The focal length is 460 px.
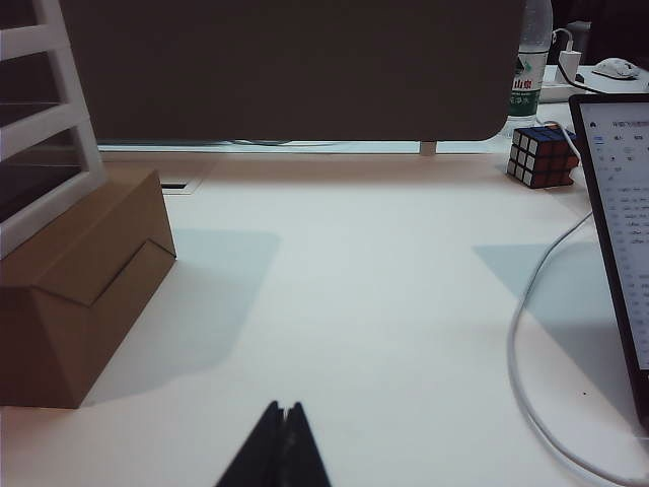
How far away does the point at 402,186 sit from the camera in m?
0.587

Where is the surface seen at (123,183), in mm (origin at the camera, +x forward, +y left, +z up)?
(363, 162, 46)

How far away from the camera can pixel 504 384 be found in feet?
0.994

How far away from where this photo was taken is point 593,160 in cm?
30.8

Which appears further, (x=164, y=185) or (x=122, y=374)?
(x=164, y=185)

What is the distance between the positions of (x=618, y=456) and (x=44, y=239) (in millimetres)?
359

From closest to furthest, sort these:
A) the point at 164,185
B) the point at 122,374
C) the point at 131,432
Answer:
1. the point at 131,432
2. the point at 122,374
3. the point at 164,185

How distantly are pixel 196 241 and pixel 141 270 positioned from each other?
0.336ft

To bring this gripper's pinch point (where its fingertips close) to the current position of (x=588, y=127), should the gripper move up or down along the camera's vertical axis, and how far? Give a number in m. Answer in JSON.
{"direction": "up", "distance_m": 0.114}

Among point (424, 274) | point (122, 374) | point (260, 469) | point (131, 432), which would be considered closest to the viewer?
point (260, 469)

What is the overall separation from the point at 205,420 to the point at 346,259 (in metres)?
0.203

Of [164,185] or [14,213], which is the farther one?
[164,185]

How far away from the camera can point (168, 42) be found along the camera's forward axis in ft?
1.982

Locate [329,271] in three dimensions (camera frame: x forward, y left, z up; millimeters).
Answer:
(417, 1, -27)

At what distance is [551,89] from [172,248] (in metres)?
0.773

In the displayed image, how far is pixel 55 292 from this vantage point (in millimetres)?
263

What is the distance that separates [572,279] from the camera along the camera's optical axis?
408mm

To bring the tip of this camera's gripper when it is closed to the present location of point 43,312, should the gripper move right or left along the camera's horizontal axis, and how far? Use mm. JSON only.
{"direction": "left", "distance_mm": 149}

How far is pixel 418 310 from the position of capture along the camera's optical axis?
0.369 m

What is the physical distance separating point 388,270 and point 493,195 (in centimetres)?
21.8

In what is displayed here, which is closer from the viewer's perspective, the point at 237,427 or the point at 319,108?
the point at 237,427

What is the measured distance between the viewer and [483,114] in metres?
0.643

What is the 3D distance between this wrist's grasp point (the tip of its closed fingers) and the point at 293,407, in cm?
19.9

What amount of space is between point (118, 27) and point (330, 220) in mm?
382

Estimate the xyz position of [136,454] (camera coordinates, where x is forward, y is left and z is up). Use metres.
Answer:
(0.259, 0.108, -0.118)

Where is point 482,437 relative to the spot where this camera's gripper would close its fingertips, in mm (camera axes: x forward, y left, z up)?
(172, -97, -76)

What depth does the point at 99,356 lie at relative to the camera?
0.308 meters
